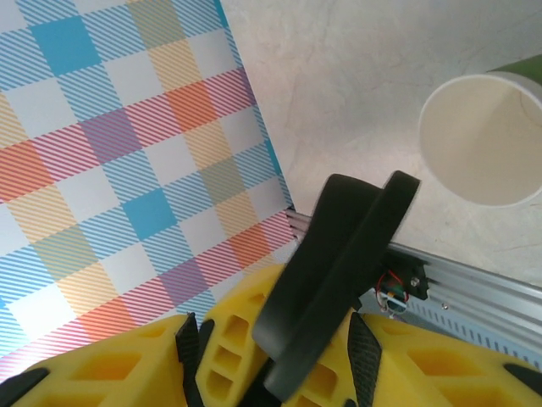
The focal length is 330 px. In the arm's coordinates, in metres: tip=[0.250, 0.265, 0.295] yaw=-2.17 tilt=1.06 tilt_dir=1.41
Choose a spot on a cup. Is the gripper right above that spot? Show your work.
Cup: pixel (480, 122)
Spot straight below the gripper: (282, 324)
Gap right in the picture ≈ -0.068 m (measured in the arm's xy plane; from this camera angle, the point appears right of the landing spot)
Gap up in the picture ≈ -0.056 m (measured in the arm's xy plane; from this camera angle, the point appears above the landing spot)
Picture right, in the arm's axes = (cos(yaw), sin(yaw)) = (cos(-2.17), sin(-2.17)) = (-0.564, -0.826)
Picture up, in the arm's axes = (-sin(yaw), cos(yaw)) = (0.826, -0.564)
Move = gap right × picture right + gap up × picture up = -0.068 × (-0.564, -0.826) + (-0.056) × (0.826, -0.564) = (-0.008, 0.088) m
Target = tip + move = (0.250, 0.265) + (-0.008, 0.088) = (0.242, 0.353) m
Length of the move = √((-0.008)² + 0.088²) = 0.088 m
Lined up (within 0.02 m)? 0.088 ≥ 0.02, so no
